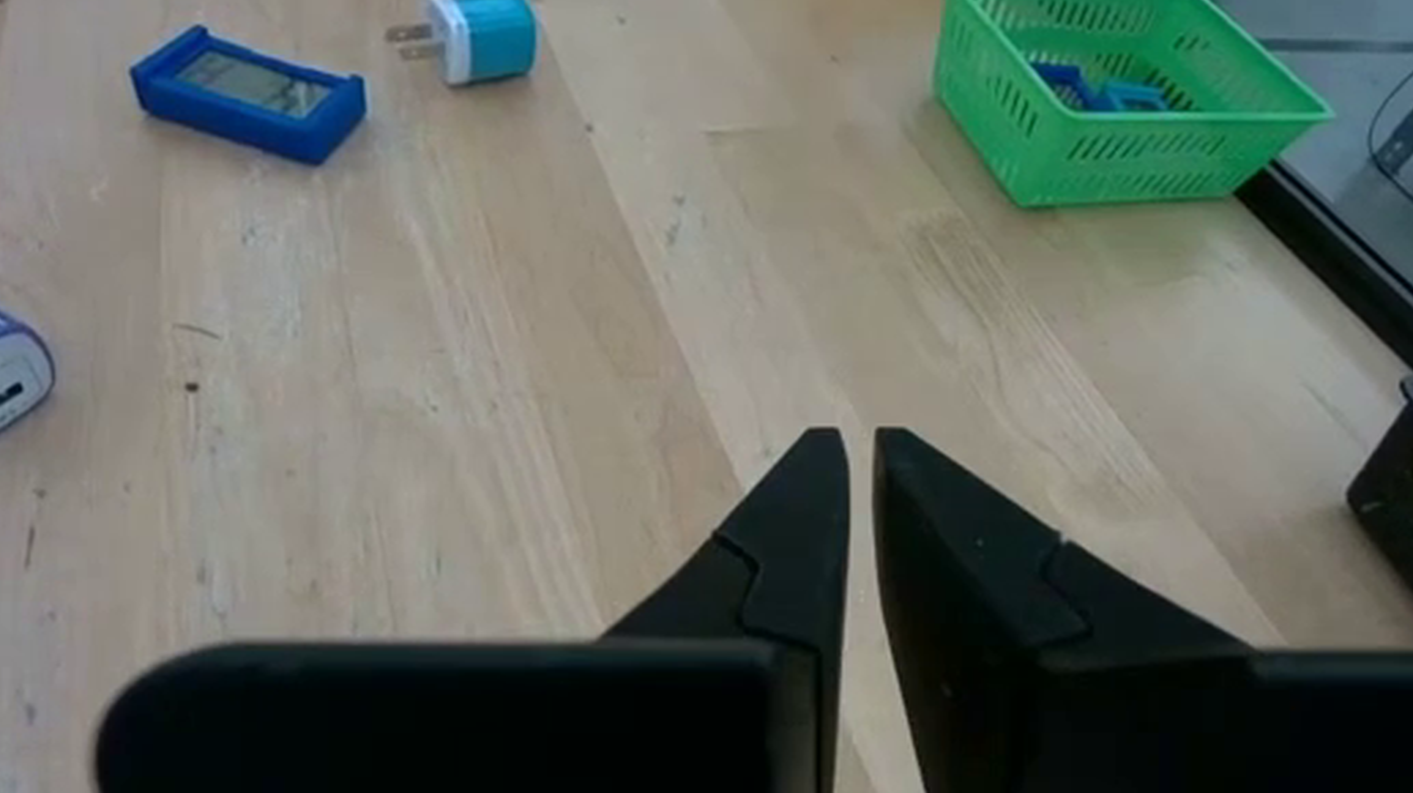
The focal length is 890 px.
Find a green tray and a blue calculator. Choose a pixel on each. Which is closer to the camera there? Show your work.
Green tray: pixel (1138, 31), depth ≈ 44.9 cm
Blue calculator: pixel (263, 102), depth ≈ 29.3 cm
Depths: 29.3 < 44.9
Closer: blue calculator
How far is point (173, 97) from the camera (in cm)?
28.7
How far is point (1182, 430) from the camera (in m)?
0.310
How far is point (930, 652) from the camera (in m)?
0.080
